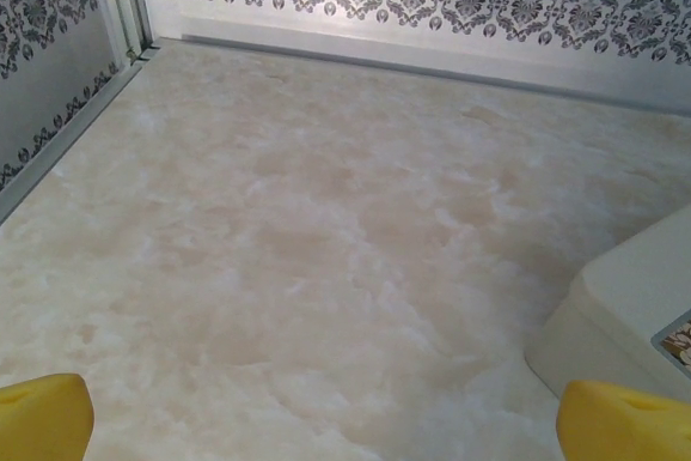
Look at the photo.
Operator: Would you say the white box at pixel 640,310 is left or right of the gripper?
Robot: right
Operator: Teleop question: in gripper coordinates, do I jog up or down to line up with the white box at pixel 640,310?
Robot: down
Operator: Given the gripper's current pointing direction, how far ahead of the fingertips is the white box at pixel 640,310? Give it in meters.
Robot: 0.115
